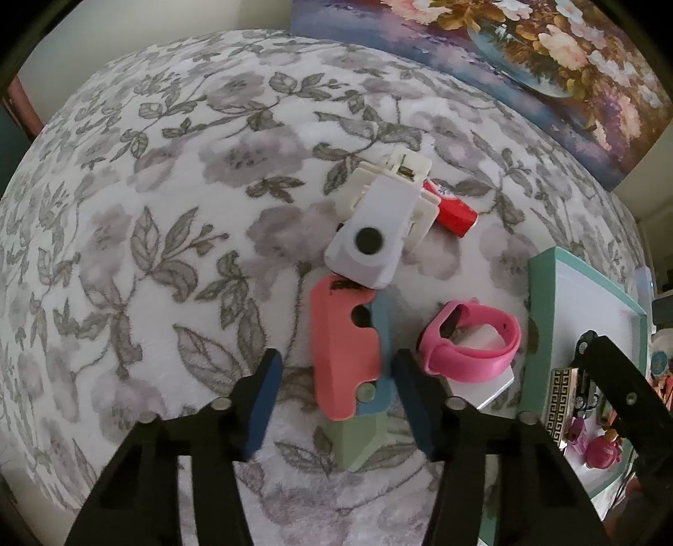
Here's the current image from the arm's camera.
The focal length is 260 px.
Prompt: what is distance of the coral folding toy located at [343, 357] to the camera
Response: The estimated depth of the coral folding toy located at [343, 357] from the camera is 11.7 centimetres.

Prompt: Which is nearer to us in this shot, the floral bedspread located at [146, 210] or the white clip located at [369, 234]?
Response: The floral bedspread located at [146, 210] and the white clip located at [369, 234] differ in depth, and the closer of them is the white clip.

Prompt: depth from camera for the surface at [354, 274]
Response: The surface at [354, 274] sits 11.1 centimetres from the camera.

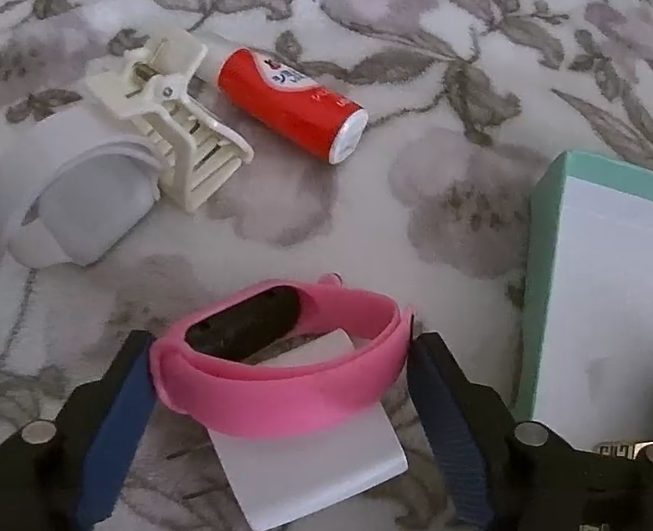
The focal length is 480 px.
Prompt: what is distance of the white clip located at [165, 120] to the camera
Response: The estimated depth of the white clip located at [165, 120] from the camera is 12.8 centimetres.

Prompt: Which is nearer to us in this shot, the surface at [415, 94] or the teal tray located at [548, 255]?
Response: The surface at [415, 94] and the teal tray located at [548, 255] differ in depth, and the closer of them is the teal tray located at [548, 255].

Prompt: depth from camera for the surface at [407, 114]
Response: The surface at [407, 114] sits 17.4 centimetres from the camera.

